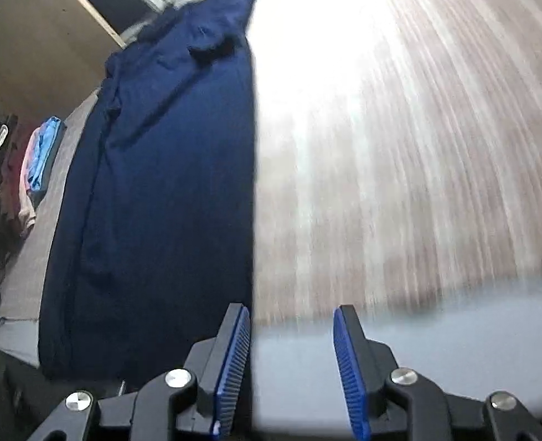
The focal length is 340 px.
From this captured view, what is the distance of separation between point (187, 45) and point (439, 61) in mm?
377

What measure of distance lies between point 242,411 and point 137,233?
0.213m

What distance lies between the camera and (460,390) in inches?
5.54

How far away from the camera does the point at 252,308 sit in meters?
0.231

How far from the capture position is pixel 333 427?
16.9 centimetres

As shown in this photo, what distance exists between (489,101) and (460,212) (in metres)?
0.088

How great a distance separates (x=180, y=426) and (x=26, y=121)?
0.994 metres

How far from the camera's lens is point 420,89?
22.4 cm

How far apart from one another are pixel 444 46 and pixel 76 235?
0.483 m

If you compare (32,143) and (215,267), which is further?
(32,143)

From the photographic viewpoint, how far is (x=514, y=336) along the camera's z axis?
0.136 metres

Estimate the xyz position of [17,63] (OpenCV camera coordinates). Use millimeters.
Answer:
(-626, -382, 597)

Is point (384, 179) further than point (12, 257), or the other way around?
point (12, 257)

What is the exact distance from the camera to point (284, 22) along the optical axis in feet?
1.171

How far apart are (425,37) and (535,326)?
0.237 m

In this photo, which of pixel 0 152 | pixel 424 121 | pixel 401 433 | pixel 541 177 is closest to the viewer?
pixel 401 433

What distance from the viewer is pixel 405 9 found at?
0.264 meters

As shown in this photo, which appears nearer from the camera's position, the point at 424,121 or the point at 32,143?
the point at 424,121

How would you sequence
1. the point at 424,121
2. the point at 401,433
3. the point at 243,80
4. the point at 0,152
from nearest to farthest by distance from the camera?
the point at 401,433 < the point at 424,121 < the point at 243,80 < the point at 0,152

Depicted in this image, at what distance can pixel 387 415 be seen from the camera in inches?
2.58

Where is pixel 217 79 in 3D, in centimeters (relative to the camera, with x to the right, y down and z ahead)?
(-6.4, -16.5, 37.4)

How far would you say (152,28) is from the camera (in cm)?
57.8

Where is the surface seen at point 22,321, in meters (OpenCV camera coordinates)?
(-0.469, 0.185, 0.496)
